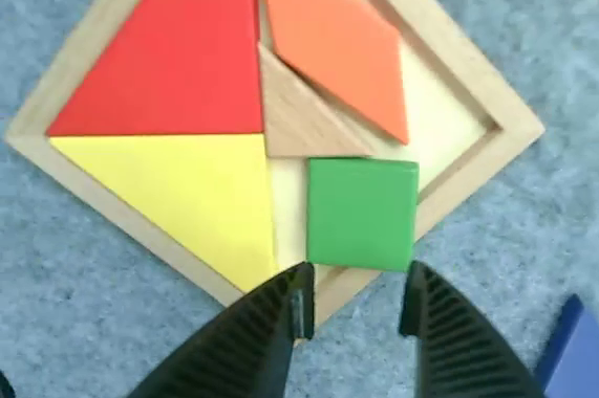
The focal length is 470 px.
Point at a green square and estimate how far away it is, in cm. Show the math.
Location: (362, 199)
Opposite edges: (358, 266), (364, 159)
Size in pixels = √((364 − 358)² + (266 − 159)²) = 107 px
Real size ≈ 3.7 cm
Depth = focal length × real size ÷ size in pixels = 470 × 3.7 ÷ 107 = 16.3 cm
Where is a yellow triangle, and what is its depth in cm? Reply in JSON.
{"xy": [201, 185], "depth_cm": 15.4}
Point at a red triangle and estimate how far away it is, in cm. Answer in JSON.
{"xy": [178, 70], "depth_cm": 14.0}
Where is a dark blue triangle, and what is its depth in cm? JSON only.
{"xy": [581, 374], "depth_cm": 18.0}
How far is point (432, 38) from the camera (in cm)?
13.6
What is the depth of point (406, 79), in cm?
14.5
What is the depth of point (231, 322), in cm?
10.0
